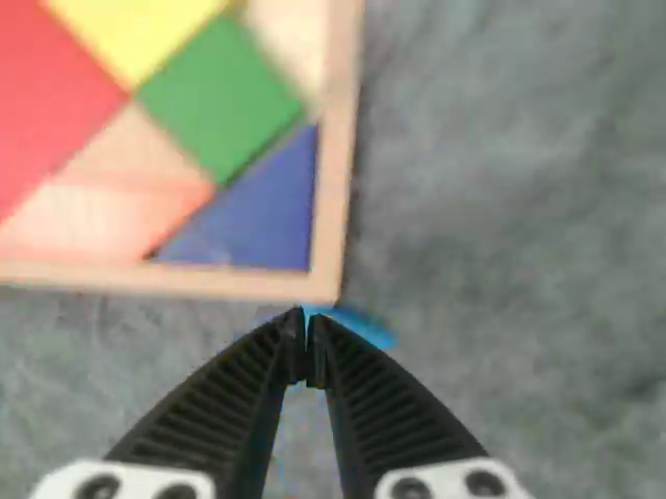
How much distance separates the camera from the point at x=298, y=463?
0.176 m
How much distance separates the camera from the point at x=287, y=138?
0.137 m
How much distance separates the camera from the point at x=180, y=451?
0.080 m
How much distance separates the camera from the point at x=406, y=47?
0.140 m
How much distance separates the camera from the point at x=483, y=172?
0.150 m
How much distance separates the camera from the point at x=104, y=49?
0.130 m
Please tell me the depth of the point at x=122, y=299 as seen from the camera.
0.159 m
